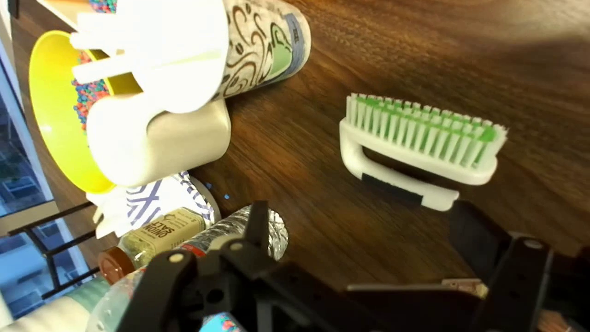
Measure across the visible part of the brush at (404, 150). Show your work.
True size ≈ 10.3 cm
Edges: (340, 135), (493, 172)
Size in the image = √((493 − 340)² + (172 − 135)²) = 157 px
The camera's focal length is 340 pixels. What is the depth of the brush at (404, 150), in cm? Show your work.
Depth = focal length × true size ÷ size in the image = 340 × 10.3 ÷ 157 = 22.3 cm
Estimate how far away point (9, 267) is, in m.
2.478
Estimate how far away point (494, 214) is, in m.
0.237
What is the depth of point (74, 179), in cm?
41.6
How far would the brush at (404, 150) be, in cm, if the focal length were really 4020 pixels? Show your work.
Depth = focal length × true size ÷ size in the image = 4020 × 10.3 ÷ 157 = 263.7 cm
